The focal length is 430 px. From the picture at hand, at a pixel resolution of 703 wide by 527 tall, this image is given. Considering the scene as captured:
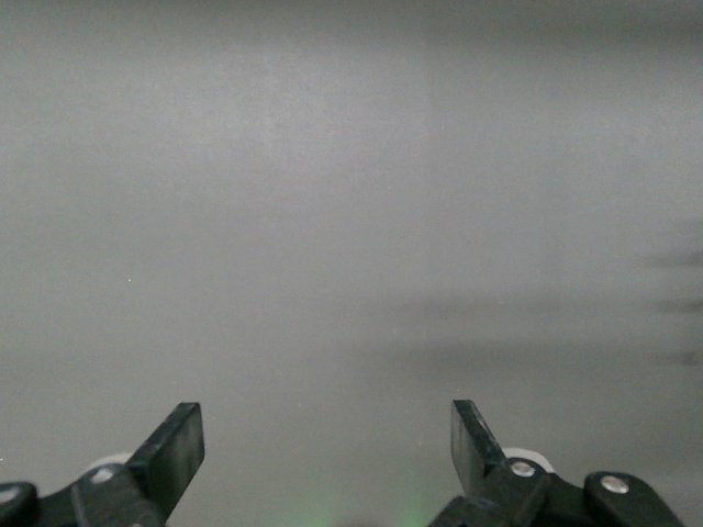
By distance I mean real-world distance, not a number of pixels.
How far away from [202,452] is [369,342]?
47.7cm

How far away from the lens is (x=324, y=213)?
0.596 meters

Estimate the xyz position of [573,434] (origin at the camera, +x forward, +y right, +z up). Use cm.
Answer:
(65.0, 33.7, -25.6)

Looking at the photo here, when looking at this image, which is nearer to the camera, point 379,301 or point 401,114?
point 401,114

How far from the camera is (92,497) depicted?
3.82 inches

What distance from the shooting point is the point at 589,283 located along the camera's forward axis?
606mm

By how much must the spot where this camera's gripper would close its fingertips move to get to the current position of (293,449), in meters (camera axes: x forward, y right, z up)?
(0.502, -0.086, -0.223)

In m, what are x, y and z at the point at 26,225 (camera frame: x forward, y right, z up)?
(0.610, -0.475, 0.062)

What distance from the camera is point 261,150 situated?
0.583m

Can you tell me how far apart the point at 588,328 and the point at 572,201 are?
0.188 meters

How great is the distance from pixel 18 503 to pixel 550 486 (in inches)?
4.82

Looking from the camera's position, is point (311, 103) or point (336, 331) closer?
point (311, 103)

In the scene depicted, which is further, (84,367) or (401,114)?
(84,367)

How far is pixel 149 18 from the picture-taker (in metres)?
0.555

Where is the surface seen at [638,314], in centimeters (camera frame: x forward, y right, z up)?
(61.2, 41.2, -6.7)

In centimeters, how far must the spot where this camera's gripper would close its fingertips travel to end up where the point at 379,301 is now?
45.6

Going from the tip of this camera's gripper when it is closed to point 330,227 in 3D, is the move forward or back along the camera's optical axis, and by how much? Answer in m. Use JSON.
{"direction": "forward", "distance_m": 0.436}

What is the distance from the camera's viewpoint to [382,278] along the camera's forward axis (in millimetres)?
611

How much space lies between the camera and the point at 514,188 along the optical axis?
1.913ft

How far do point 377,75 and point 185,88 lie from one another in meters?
0.259

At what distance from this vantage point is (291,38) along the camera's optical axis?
555mm

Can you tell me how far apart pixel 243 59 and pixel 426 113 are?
10.00 inches

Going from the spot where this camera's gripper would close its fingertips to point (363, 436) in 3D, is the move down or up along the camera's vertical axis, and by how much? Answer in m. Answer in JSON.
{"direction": "down", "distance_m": 0.199}

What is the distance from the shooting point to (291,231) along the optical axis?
60.2cm

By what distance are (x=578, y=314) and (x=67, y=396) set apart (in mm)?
786
